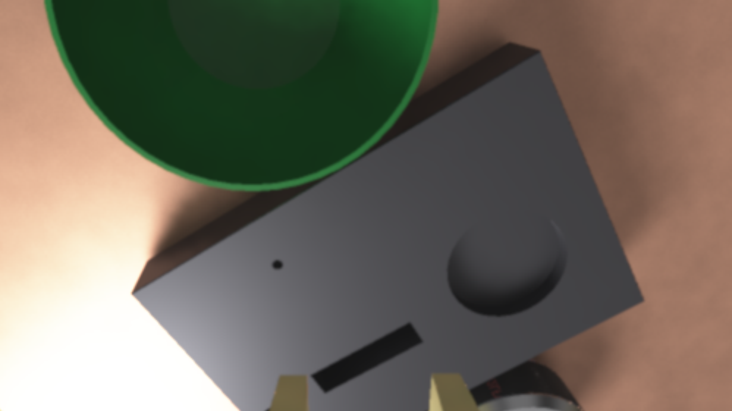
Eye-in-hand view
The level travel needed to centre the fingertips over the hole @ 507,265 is 71 mm.
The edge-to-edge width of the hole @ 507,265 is 52 mm.
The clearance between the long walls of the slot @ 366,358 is 13 mm.
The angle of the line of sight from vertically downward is 25 degrees.
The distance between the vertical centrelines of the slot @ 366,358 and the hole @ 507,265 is 74 mm.
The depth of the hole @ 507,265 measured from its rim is 8 mm.
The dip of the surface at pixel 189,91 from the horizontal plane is 51 degrees.
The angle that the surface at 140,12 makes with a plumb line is 39 degrees.
